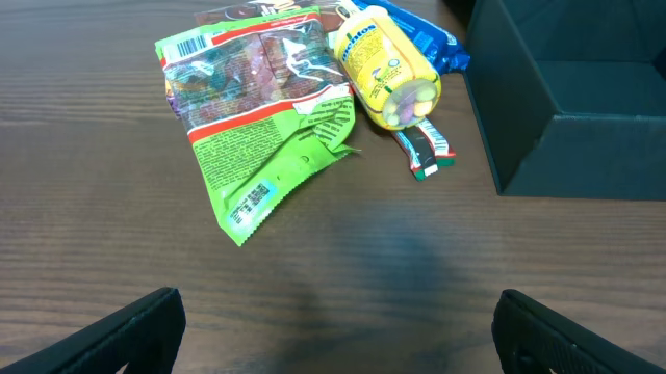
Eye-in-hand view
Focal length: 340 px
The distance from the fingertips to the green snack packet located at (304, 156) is 16.6 cm.
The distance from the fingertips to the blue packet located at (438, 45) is 28.4 cm.
